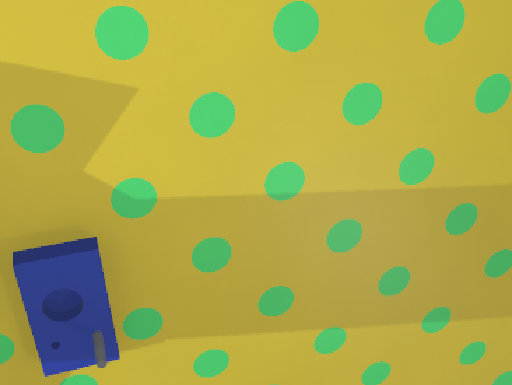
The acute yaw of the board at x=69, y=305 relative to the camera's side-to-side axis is 89 deg.
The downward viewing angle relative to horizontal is 57 deg.
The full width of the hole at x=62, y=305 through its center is 2 cm.
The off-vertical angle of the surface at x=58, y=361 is 90 deg.
